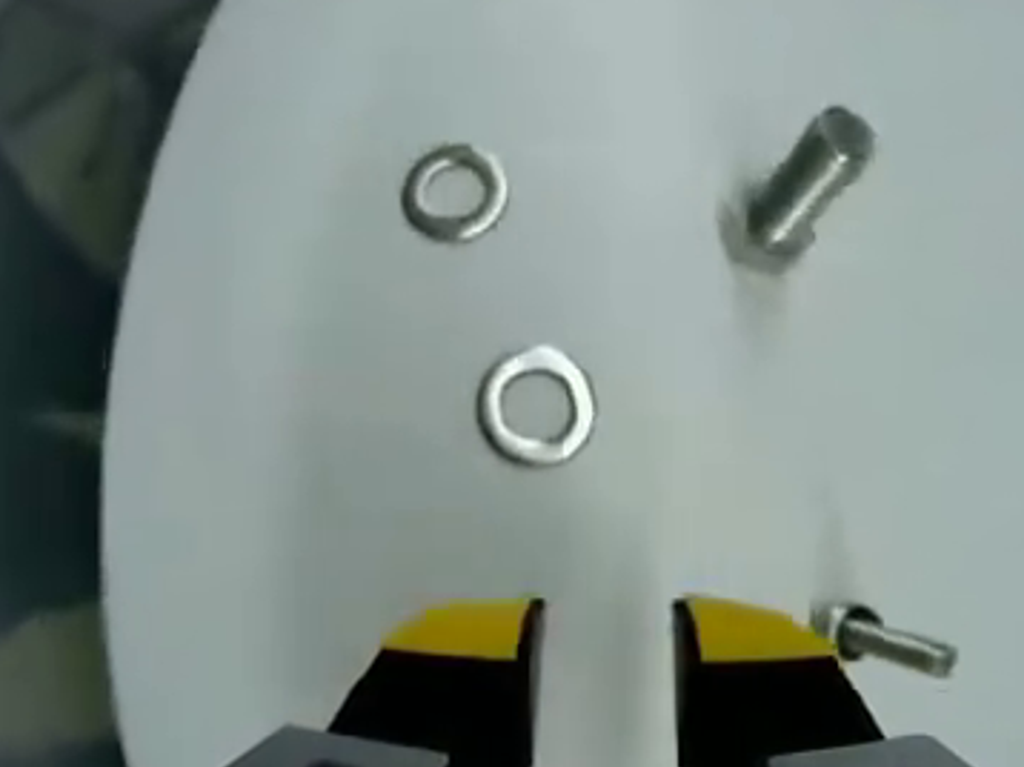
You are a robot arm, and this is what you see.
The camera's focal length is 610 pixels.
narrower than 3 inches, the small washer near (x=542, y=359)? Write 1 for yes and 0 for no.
1

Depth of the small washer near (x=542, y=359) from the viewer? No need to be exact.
~7 inches

